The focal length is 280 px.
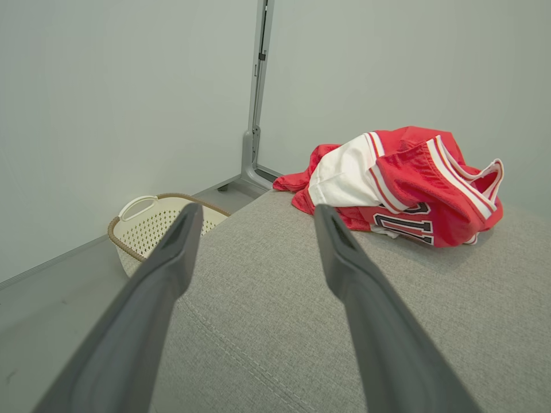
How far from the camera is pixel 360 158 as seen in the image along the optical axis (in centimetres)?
36.1

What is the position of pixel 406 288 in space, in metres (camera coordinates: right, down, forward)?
(0.127, 0.080, 0.285)

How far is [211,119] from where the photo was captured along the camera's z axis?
81.3 cm

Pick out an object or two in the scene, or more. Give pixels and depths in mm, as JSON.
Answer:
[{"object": "basket", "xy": [152, 221], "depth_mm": 700}, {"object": "garment", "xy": [411, 183], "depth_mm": 293}]

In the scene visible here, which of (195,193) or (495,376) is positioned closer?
(495,376)

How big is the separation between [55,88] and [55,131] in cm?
7.7

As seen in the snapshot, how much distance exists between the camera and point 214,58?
2.409 feet

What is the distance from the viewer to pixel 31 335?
19.81 inches

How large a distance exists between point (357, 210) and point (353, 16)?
69.0 centimetres

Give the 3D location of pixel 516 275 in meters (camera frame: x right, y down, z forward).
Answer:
(0.254, 0.073, 0.313)

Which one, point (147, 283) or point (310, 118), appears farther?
point (310, 118)

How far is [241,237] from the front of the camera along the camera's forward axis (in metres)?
0.336

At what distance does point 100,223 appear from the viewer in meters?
0.628

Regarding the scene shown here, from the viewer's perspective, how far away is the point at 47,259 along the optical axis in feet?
1.828

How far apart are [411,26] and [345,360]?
0.806 metres

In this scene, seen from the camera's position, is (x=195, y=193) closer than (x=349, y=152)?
No

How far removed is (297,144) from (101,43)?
68.3cm

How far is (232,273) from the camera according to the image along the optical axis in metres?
0.290
